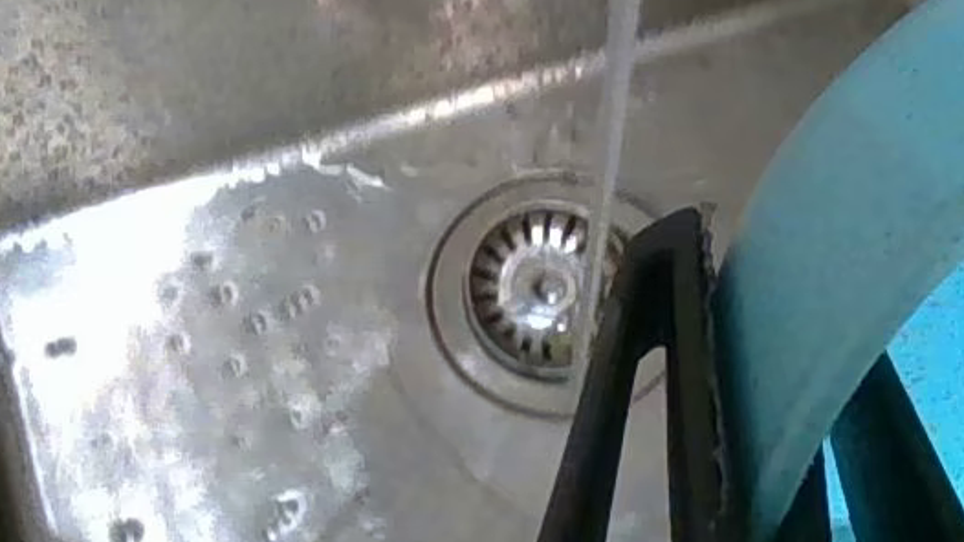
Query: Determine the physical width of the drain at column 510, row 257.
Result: around 6.5 cm
